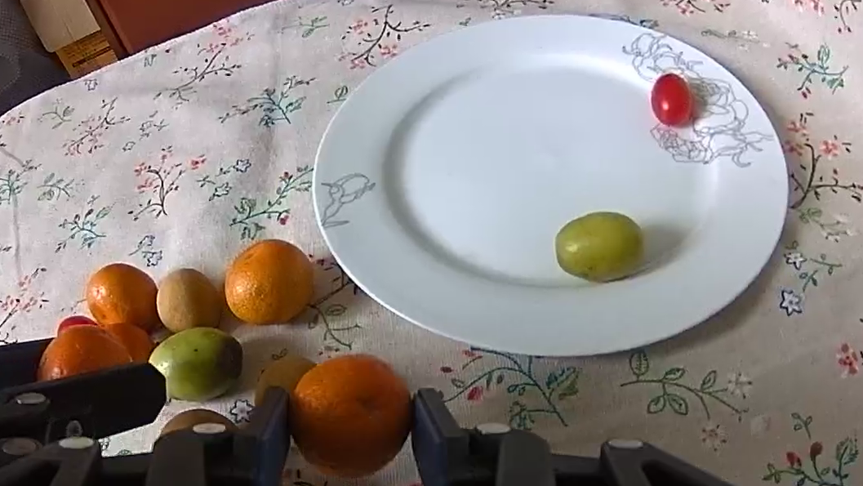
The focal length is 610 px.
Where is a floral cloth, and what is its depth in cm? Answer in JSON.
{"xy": [181, 153], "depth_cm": 33.6}
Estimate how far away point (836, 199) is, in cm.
19.7
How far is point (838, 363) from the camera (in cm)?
15.7
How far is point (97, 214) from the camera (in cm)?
32.5
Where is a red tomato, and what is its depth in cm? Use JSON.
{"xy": [671, 95], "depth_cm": 23.4}
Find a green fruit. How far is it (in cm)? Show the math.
Pixel: (598, 246)
Edge pixels: (599, 211), (599, 281)
Apparent size = 281 - 211 = 70 px
Real size ≈ 2.4 cm
Distance = focal length * real size / apparent size = 610 * 2.4 / 70 = 20.9 cm
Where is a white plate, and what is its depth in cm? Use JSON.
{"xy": [453, 165], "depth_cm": 26.3}
